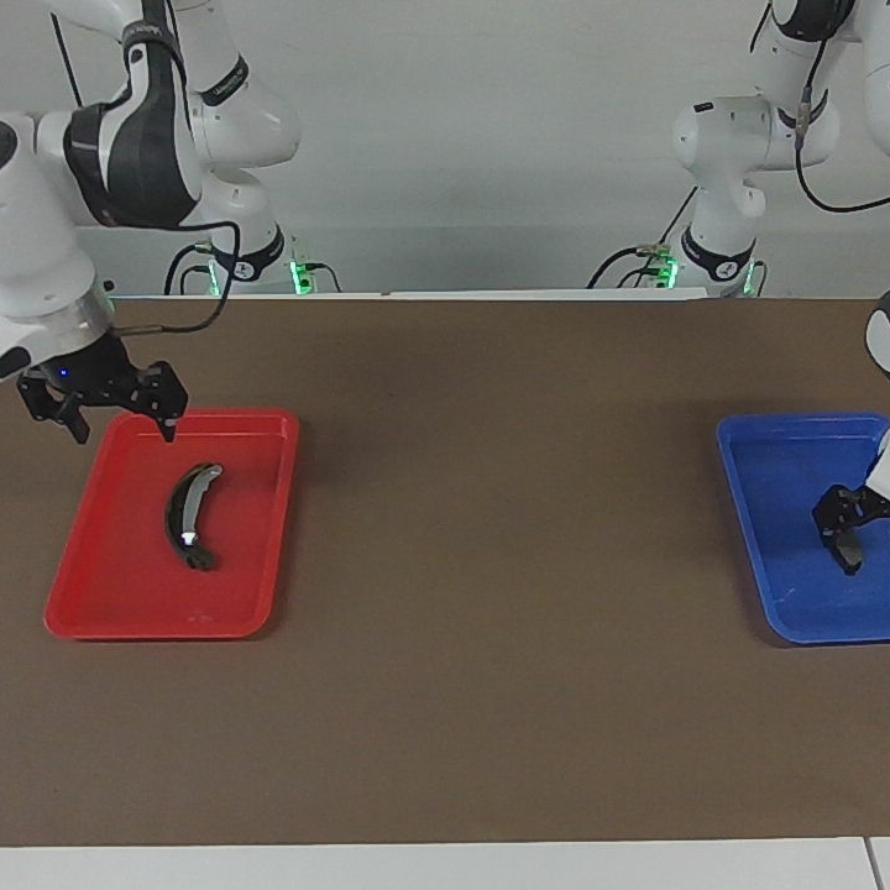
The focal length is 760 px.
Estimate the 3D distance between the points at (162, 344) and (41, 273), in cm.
59.1
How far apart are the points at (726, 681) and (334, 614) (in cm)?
47.2
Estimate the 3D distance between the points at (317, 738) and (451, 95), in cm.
132.9
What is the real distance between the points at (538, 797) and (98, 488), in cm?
67.5
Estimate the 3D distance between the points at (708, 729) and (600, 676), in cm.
13.2
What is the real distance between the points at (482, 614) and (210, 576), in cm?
34.3
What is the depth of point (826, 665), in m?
0.90
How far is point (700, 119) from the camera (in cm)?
111.1
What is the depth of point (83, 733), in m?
0.84
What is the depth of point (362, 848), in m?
0.78
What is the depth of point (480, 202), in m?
1.85
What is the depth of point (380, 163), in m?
1.75
